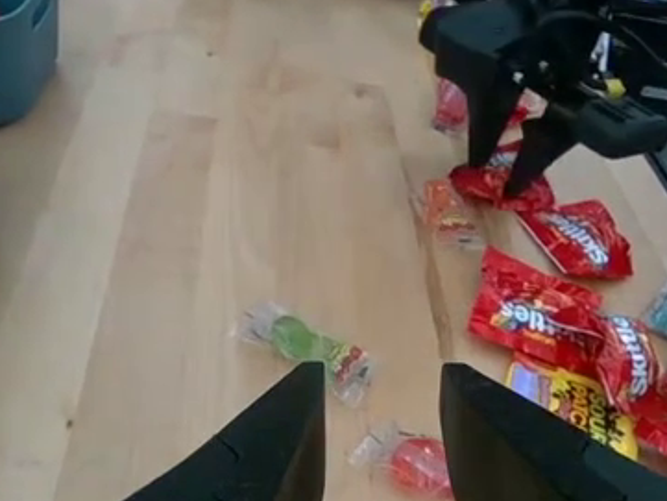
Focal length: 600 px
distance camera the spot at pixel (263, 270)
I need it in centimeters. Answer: 36cm
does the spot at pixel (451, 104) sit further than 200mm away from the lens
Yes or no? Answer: yes
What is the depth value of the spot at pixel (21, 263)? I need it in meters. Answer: 0.33m
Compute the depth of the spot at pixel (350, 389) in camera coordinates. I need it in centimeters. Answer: 31cm
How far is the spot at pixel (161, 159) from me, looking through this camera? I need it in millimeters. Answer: 413mm
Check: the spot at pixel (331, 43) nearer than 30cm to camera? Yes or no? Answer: no
